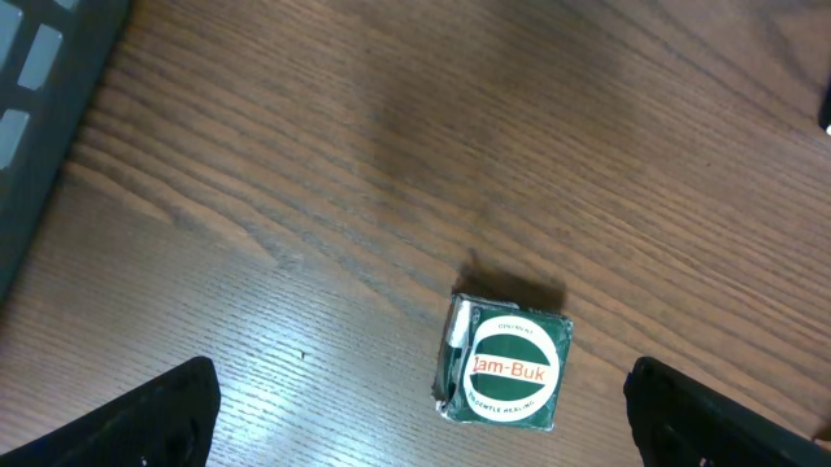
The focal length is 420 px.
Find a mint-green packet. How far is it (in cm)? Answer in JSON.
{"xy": [507, 343], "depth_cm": 21.7}
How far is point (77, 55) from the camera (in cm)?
19.9
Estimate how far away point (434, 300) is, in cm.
24.1
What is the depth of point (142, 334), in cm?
22.9
